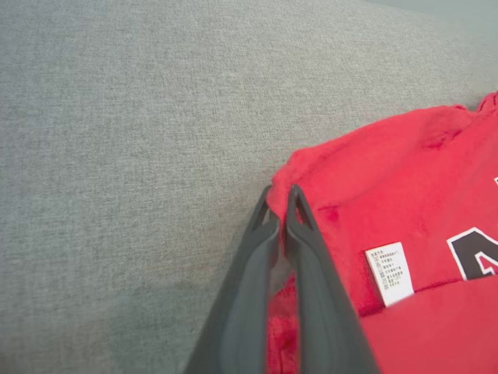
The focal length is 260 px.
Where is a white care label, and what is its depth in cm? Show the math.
Pixel: (386, 258)
Edges: (382, 246), (401, 299)
Apparent size = sqrt((401 - 382)**2 + (299 - 246)**2) = 56 px
Physical size ~ 2.9 cm
Distance from the camera = focal length * physical size / apparent size = 260 * 2.9 / 56 = 13.5 cm
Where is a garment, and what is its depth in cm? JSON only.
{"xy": [442, 179], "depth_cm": 17.6}
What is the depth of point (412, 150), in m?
0.176
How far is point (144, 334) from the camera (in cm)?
10.8
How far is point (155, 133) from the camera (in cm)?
13.8
